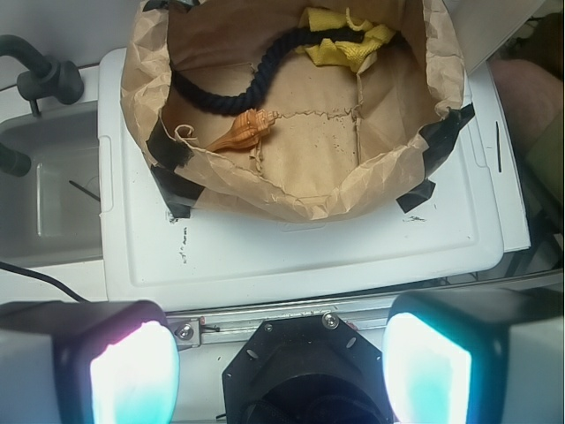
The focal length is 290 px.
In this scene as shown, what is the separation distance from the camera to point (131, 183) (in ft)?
0.978

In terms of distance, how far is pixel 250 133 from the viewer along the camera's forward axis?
28.6 centimetres

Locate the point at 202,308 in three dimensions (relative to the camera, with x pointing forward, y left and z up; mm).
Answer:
(291, 66, -93)

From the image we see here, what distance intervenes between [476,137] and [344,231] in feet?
0.596

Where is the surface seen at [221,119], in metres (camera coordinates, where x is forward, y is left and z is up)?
(0.306, 0.050, 0.102)

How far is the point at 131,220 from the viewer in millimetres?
295

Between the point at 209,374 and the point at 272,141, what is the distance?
0.246 metres

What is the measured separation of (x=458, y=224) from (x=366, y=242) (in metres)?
0.100

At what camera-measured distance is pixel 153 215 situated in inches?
11.63

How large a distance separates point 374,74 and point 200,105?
0.182 meters

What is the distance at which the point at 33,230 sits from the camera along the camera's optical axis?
299 millimetres

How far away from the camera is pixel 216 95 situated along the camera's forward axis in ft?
0.990

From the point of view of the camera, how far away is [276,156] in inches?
11.97

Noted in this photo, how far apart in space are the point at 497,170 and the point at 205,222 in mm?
319

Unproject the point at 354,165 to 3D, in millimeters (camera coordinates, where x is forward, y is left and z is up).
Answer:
(301, -89, 52)

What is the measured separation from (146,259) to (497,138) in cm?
40.0

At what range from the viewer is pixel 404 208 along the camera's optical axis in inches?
11.43

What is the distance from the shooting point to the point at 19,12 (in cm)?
24.4
